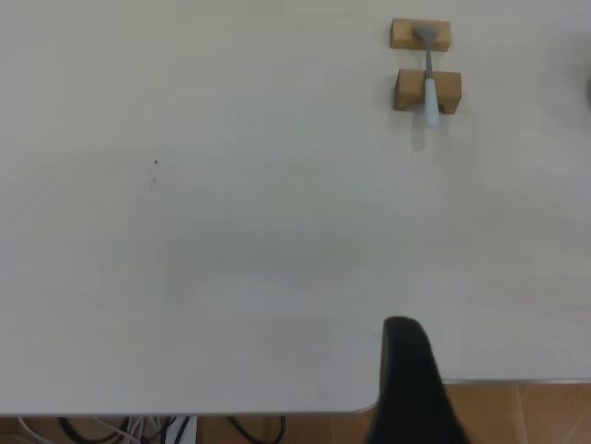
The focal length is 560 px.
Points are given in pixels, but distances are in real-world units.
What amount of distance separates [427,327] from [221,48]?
1.184 feet

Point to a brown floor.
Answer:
(526, 416)

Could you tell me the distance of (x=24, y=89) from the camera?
57.8 cm

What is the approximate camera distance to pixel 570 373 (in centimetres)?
46.2

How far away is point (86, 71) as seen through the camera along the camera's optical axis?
590 millimetres

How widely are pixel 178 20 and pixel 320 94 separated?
0.183m

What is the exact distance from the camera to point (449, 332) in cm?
47.4

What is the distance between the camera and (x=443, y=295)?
0.488 meters

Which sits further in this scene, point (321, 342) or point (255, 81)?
point (255, 81)

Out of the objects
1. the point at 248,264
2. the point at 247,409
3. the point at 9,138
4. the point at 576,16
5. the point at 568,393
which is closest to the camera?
the point at 247,409

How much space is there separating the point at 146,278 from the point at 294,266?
0.128 metres

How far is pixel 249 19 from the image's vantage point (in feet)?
2.059

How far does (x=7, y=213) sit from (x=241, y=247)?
0.214 meters

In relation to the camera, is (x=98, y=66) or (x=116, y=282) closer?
(x=116, y=282)

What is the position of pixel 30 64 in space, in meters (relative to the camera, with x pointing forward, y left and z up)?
(0.593, 0.282, 0.171)

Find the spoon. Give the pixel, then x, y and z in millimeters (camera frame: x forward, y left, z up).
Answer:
(429,80), at (534, -120, 140)

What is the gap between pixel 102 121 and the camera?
0.563 meters

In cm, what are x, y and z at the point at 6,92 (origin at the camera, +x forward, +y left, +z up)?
(57.7, 29.7, 13.8)

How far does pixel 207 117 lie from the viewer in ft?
1.861
